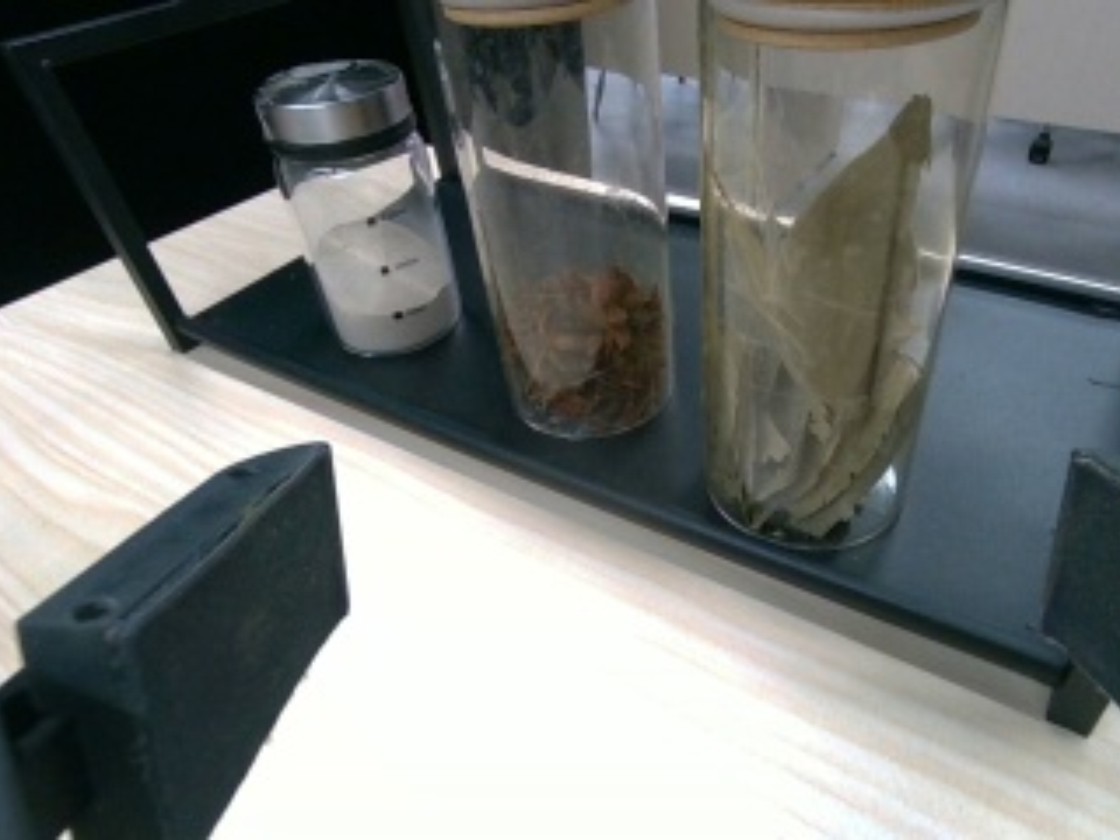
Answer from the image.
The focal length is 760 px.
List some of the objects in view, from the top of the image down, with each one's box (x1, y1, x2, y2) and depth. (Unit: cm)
- glass jar with leaves: [700, 0, 1004, 550], 15.9 cm
- glass jar with leaves: [438, 0, 672, 438], 20.6 cm
- glass salt shaker: [256, 60, 458, 357], 28.1 cm

